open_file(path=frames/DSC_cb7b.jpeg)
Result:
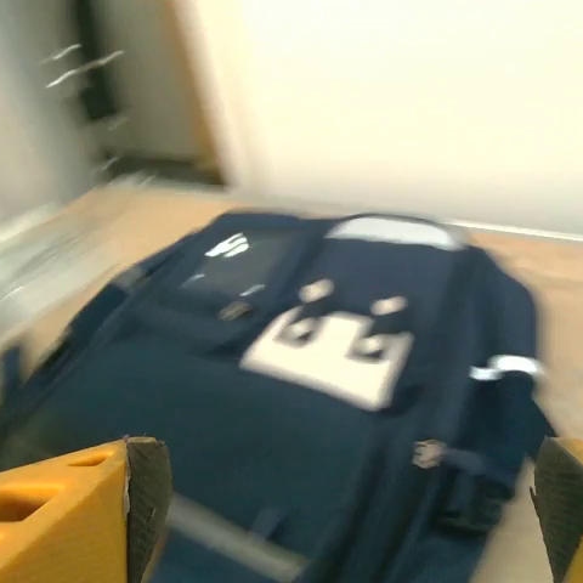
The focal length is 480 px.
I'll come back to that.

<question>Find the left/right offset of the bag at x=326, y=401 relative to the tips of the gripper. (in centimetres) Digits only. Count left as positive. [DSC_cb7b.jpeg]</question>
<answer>1.6</answer>
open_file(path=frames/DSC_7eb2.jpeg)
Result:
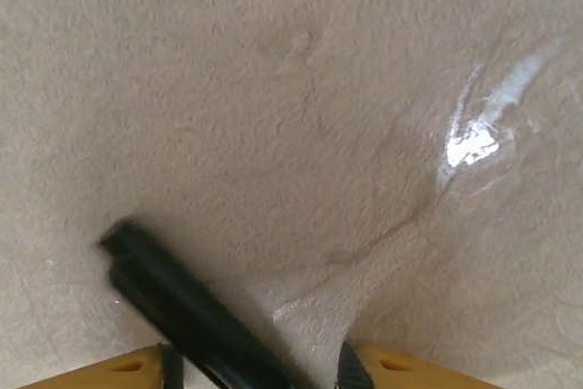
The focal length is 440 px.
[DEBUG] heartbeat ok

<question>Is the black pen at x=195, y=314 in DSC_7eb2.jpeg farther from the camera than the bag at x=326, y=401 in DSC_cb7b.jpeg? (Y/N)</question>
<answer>N</answer>
